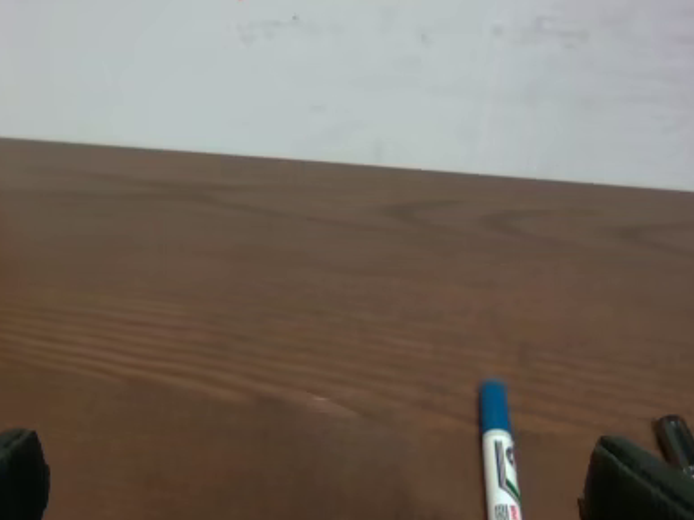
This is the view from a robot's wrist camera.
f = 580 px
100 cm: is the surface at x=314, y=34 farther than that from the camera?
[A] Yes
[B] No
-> B
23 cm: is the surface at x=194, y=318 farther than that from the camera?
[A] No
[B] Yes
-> B
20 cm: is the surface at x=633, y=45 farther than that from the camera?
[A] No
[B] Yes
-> B
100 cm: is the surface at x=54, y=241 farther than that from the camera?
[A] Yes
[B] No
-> B
